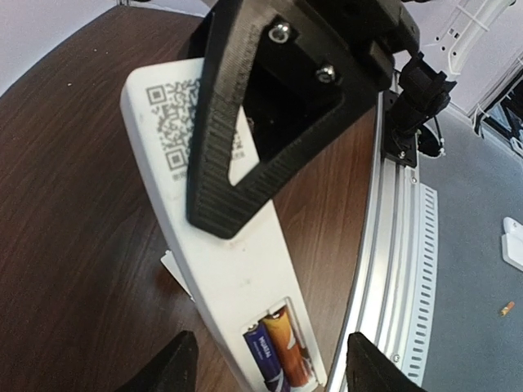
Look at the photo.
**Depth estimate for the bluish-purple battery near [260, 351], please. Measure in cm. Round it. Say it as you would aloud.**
Nine centimetres.

